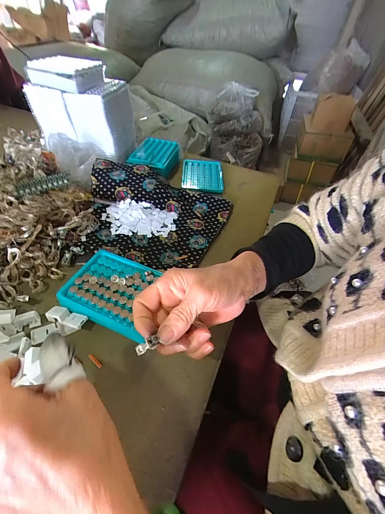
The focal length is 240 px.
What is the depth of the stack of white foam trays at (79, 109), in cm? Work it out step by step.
Edges: (29, 107), (132, 107)
Actual size ~ 23.8 cm
Apparent size = 132 - 29 = 103 px
Distance from the camera = focal length * actual size / apparent size = 240 * 23.8 / 103 = 55.5 cm
